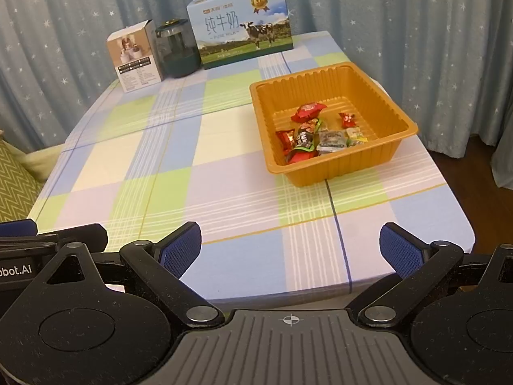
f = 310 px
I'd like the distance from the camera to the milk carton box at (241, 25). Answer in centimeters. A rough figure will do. 80 cm
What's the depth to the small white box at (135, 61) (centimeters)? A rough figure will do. 80 cm
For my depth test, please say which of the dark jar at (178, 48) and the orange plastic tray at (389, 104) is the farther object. the dark jar
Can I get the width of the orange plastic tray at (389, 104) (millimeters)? 215 mm
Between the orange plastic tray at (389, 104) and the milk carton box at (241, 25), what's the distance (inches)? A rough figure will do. 21 in
